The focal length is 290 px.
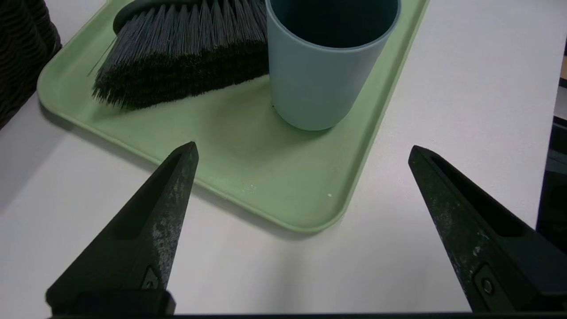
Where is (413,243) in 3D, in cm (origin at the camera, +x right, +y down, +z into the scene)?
(9.6, 6.0, 20.9)

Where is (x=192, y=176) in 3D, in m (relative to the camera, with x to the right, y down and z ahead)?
(-0.037, 0.006, 0.115)

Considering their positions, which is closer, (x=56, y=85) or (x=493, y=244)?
(x=493, y=244)

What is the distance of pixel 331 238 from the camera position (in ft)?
0.683

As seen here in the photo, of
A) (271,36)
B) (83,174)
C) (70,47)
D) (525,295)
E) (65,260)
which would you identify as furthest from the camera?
(70,47)

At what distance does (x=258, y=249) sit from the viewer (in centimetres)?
20.4

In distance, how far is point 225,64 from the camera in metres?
0.224

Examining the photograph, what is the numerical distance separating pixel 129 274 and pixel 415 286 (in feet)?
0.640

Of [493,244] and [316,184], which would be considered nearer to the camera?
[493,244]

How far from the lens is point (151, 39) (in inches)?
7.93

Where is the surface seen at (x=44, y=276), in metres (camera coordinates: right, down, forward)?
(-0.163, 0.078, 0.193)

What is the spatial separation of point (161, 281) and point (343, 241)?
0.492 feet

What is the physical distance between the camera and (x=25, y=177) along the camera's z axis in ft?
0.710

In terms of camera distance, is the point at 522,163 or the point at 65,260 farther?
the point at 522,163

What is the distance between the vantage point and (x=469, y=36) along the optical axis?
0.912ft

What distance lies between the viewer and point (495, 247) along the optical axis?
7.3 centimetres

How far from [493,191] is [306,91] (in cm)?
17.4

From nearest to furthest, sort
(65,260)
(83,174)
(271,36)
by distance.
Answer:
(271,36)
(65,260)
(83,174)

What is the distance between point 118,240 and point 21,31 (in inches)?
8.62

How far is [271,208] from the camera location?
0.213m

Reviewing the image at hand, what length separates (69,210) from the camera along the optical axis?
0.686ft

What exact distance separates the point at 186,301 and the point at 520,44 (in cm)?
37.4

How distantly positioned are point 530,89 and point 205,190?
11.90 inches
